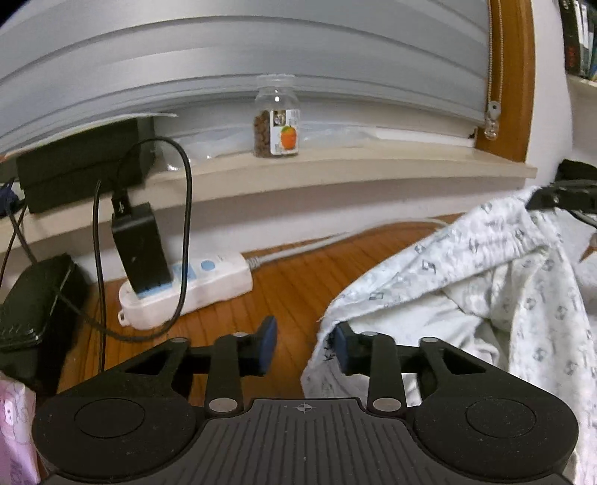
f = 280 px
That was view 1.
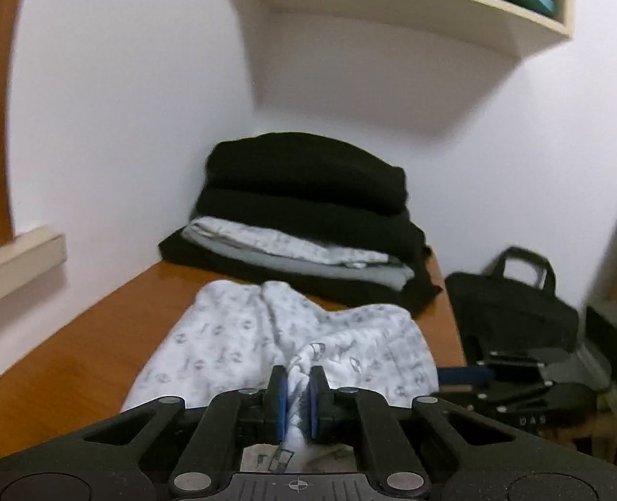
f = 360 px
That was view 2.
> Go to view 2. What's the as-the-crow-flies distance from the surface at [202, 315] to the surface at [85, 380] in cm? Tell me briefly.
It comes to 11.5 cm.
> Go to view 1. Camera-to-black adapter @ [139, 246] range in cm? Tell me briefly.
About 18.9 cm.
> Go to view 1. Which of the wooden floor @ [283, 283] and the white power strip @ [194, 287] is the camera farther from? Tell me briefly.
The more distant is the wooden floor.
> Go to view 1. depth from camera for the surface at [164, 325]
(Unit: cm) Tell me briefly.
It's about 21.3 cm away.
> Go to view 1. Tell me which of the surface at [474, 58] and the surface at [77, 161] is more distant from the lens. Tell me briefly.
The surface at [474, 58] is further.
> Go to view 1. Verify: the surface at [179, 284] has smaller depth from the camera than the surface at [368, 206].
yep
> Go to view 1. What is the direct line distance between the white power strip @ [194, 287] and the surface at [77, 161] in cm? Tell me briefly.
I get 15.1 cm.
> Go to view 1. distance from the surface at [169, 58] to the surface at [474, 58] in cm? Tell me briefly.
Somewhere around 55.0 cm.
